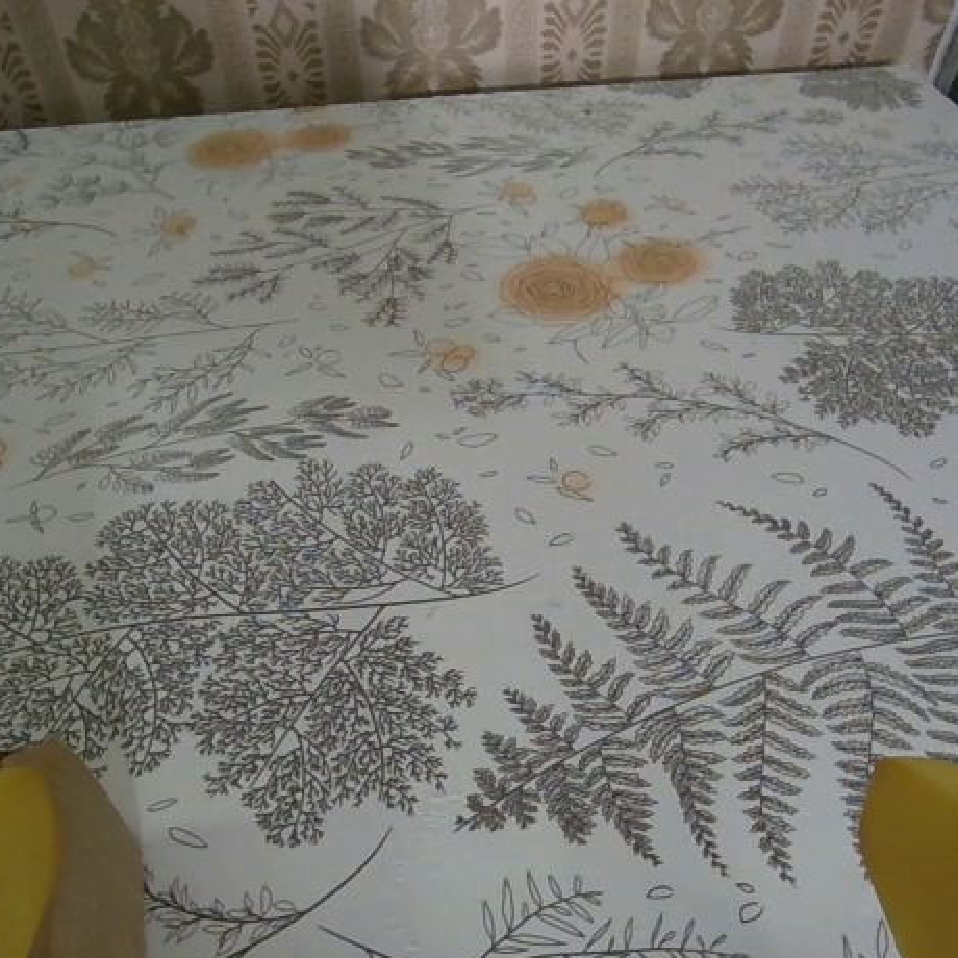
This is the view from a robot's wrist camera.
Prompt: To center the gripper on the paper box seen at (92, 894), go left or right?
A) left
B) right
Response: A

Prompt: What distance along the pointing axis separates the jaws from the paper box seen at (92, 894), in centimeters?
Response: 2.5 centimeters

